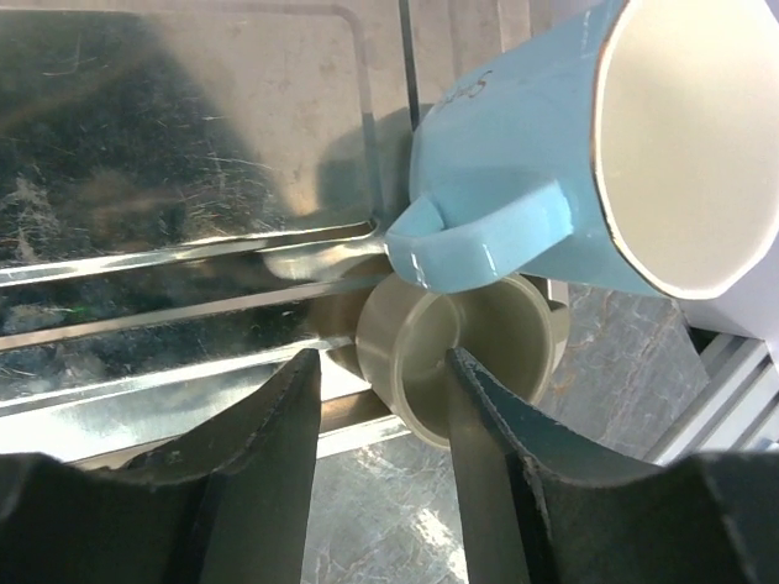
Input: Depth check: is the light blue cup at (510, 136) closer to or farther from the camera than the small grey-olive cup at (485, 333) is? Answer closer or farther.
Output: closer
Input: Hey, can you tell whether the gripper is left or right of the small grey-olive cup at (485, 333) in this picture?
Output: left
Input: which way do i move the gripper sideways to line up with the light blue cup at (510, 136)?
Output: right
